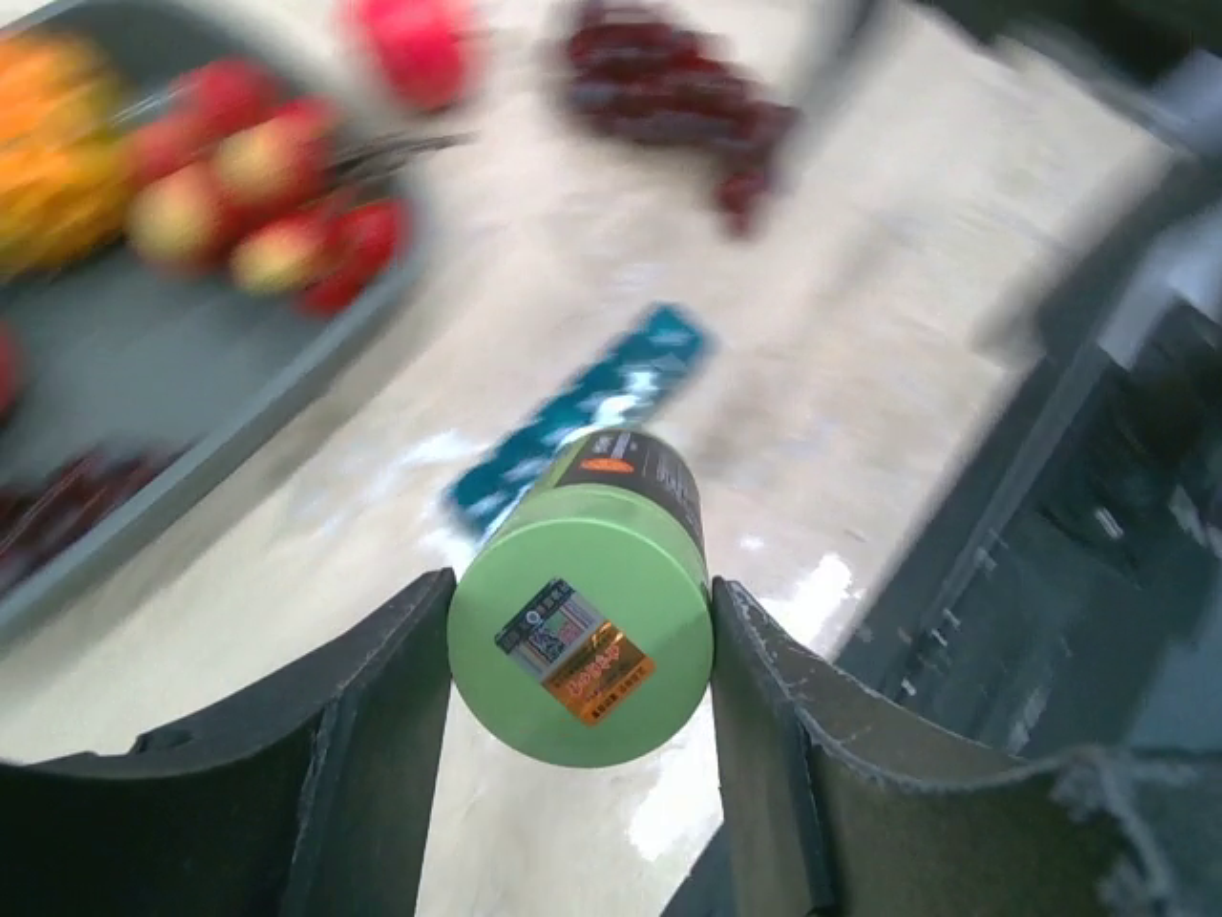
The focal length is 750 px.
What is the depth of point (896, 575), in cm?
42.4
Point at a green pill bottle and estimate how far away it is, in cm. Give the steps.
Position in the image: (579, 612)
Edges: (455, 597), (707, 597)
Size in pixels = 707 - 455 = 252 px
Actual size ≈ 4.4 cm
Depth = focal length · actual size / size in pixels = 750 · 4.4 / 252 = 13.1 cm
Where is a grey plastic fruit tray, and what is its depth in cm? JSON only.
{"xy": [138, 358], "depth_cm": 40.4}
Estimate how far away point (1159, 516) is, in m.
0.45
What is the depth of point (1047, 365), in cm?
48.2
